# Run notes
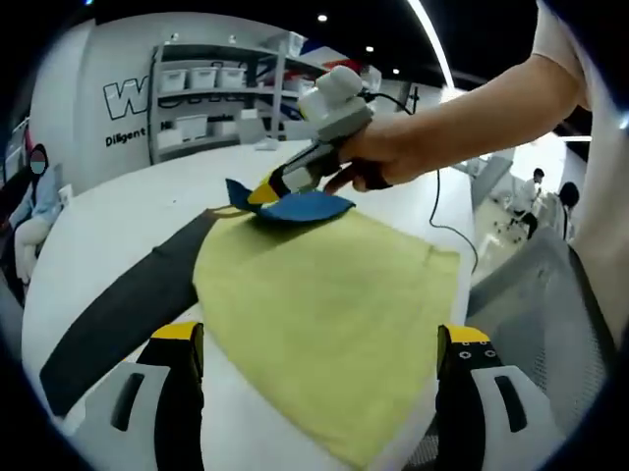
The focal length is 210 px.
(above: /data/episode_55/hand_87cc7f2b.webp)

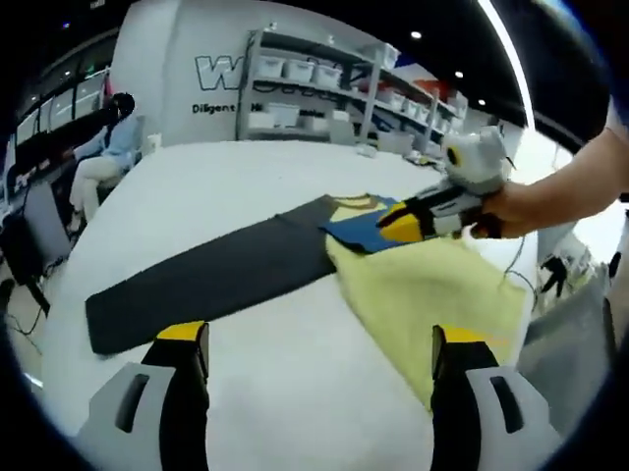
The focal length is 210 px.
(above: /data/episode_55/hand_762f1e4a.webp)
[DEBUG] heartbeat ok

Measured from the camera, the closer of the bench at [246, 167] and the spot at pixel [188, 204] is the spot at pixel [188, 204].
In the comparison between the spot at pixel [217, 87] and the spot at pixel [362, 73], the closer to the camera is the spot at pixel [217, 87].
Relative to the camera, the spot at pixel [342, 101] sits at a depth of 265.1 centimetres.
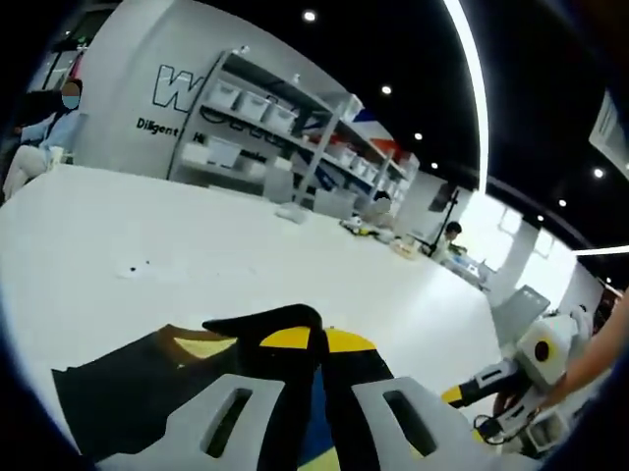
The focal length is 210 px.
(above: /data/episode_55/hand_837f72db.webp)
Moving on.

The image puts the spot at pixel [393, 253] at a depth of 110.6 centimetres.
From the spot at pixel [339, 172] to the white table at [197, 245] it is 357.5 centimetres.
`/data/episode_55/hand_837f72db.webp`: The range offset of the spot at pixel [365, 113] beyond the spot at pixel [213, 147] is 173.1 centimetres.
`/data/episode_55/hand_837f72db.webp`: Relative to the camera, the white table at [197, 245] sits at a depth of 36.6 centimetres.
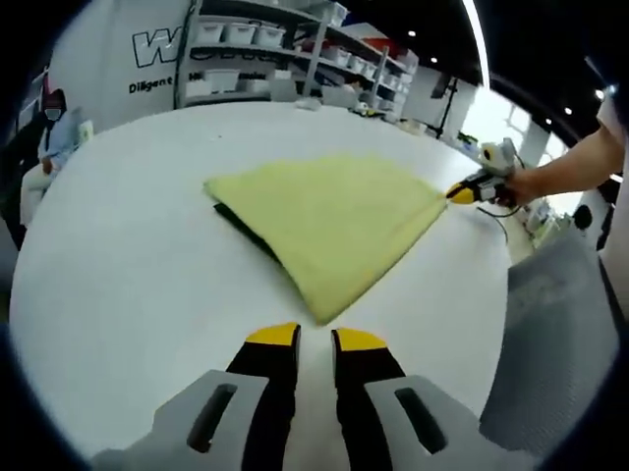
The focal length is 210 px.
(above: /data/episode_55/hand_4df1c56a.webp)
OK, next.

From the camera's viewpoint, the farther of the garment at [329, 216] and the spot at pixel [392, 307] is the garment at [329, 216].
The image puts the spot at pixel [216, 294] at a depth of 13.7 centimetres.
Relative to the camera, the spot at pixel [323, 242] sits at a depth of 20.0 centimetres.
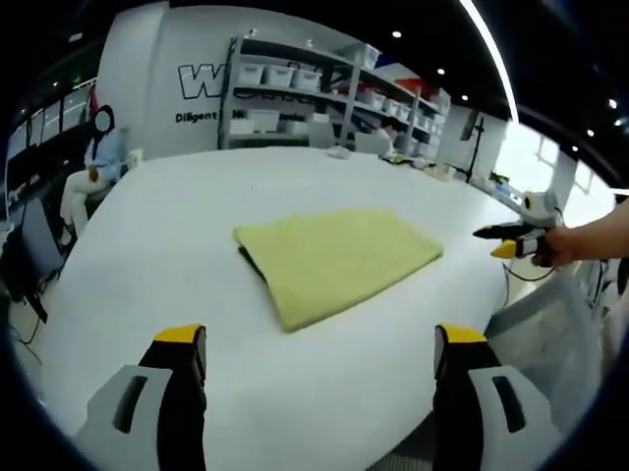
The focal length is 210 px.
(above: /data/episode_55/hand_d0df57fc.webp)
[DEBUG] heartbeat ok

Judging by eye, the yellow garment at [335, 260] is 32.6 centimetres from the camera.
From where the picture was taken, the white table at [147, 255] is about 25.1 centimetres away.
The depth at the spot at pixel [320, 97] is 225.2 centimetres.
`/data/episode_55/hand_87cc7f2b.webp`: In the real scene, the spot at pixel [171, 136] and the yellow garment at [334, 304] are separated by 216.4 centimetres, point to point.
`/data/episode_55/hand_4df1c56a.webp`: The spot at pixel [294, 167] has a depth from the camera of 31.2 centimetres.
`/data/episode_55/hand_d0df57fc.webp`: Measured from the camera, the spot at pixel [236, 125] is 179.3 centimetres away.
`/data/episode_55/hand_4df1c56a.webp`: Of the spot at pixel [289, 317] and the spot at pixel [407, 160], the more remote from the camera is the spot at pixel [407, 160].
